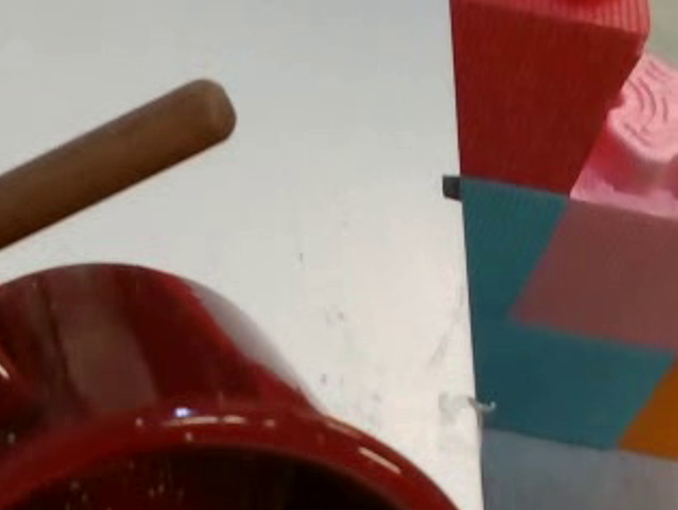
Q: depth of the spot at pixel <320, 282>
Tell me briefly.
A: 21.7 in.
Q: please estimate depth for the spot at pixel <307, 273>
Tell me briefly.
A: Around 21.8 in.
Q: Find the depth of the spot at pixel <283, 498>. Tell me briefly.
A: Estimated at 10.0 in.
Q: I'd like to know the distance between the spot at pixel <320, 282> and the spot at pixel <283, 498>. Answer in a sentence.
A: It's about 11.8 in.
Q: For this image, determine the depth of the spot at pixel <512, 431>. Tell me briefly.
A: Estimated at 46.4 in.
